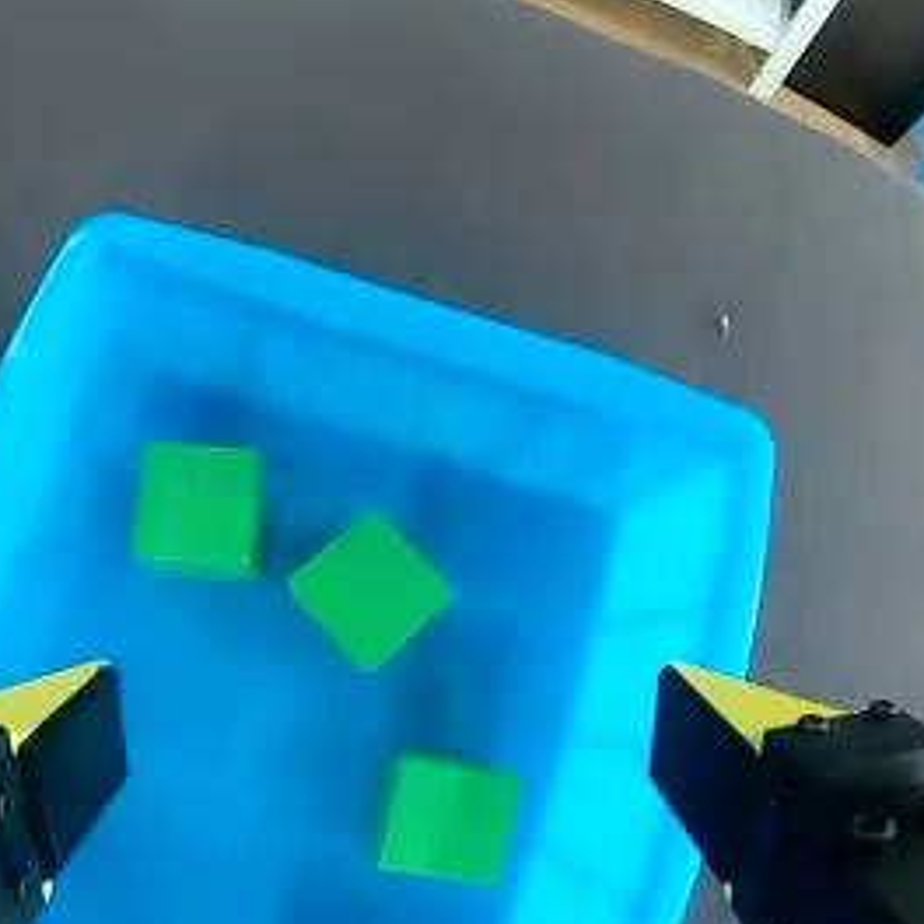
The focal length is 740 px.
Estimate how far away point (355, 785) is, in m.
0.181
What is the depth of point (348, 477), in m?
0.209
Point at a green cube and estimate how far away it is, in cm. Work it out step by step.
Pixel: (372, 589)
Edges: (329, 546), (412, 636)
Apparent span = √((412 − 329)² + (636 − 546)²) = 122 px
Real span ≈ 2.8 cm
Depth = focal length × real span ÷ apparent span = 740 × 2.8 ÷ 122 = 17.0 cm
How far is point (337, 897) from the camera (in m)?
0.170
